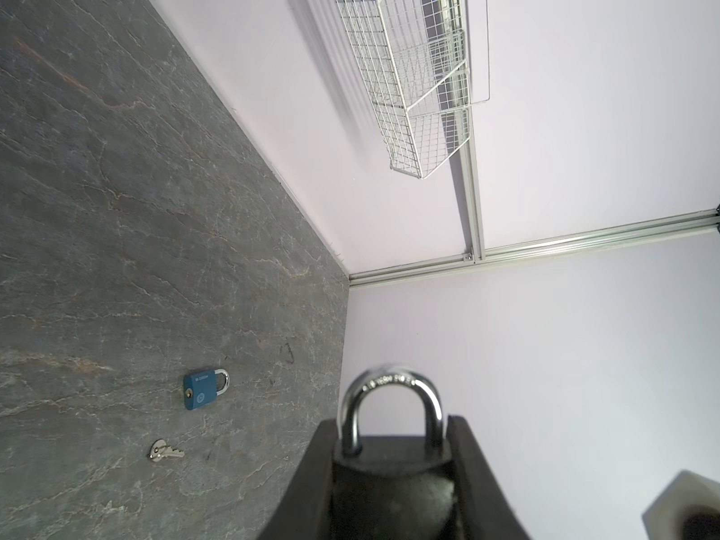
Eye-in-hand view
Seen from the camera, the spot at [103, 293] lies at a depth of 12.8 in.
The spot at [657, 202] appears at a camera distance of 25.8 in.
In this image, the depth of the spot at [665, 164] is roughly 22.7 in.
The distance from the camera to the spot at [243, 357] is 19.0 in.
The depth at the spot at [31, 444] is 10.4 in.
Looking at the spot at [195, 111] and the spot at [323, 518], the camera sits closer to the spot at [323, 518].
Taking depth into account, the spot at [665, 164] and the spot at [103, 293] are 37.6 in apart.
Measured point to point, the spot at [243, 357] and the spot at [31, 444] are 9.2 in apart.
